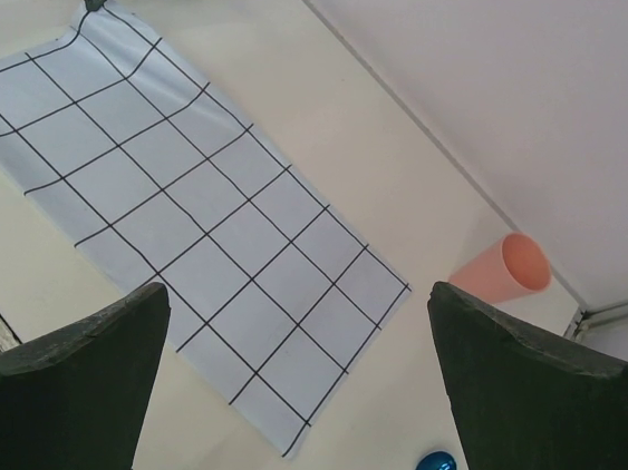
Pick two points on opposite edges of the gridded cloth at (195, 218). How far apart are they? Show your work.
Actual size ≈ 60.0 cm
Endpoints: (32, 49), (347, 374)
Size in pixels = √((347 − 32)² + (374 − 49)²) = 453 px
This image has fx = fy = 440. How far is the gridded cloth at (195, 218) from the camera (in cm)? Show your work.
Depth = focal length × actual size ÷ size in pixels = 440 × 60.0 ÷ 453 = 58.3 cm
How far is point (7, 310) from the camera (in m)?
0.444
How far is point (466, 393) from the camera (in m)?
0.117
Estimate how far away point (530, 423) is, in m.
0.085
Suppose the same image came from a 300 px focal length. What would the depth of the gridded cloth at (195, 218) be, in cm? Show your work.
Depth = focal length × actual size ÷ size in pixels = 300 × 60.0 ÷ 453 = 39.7 cm
